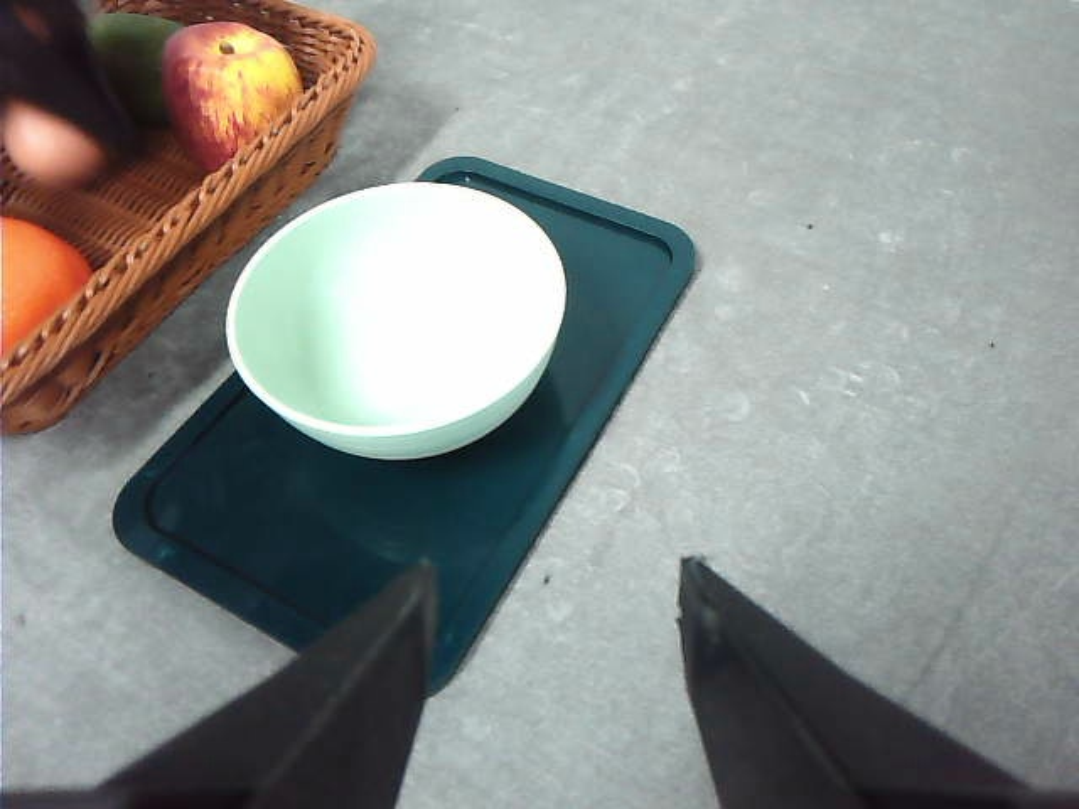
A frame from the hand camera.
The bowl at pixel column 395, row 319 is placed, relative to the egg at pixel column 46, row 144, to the right in this shot.
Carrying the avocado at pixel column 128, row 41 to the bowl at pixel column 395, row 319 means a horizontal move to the right in the frame.
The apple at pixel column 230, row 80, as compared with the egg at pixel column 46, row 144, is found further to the right in the image.
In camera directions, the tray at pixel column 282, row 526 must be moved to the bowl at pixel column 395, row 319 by 3.8 centimetres right, 9.1 centimetres up and 4.1 centimetres forward.
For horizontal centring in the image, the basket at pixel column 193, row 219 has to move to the right.
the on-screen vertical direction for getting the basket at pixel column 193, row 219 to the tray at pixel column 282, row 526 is down
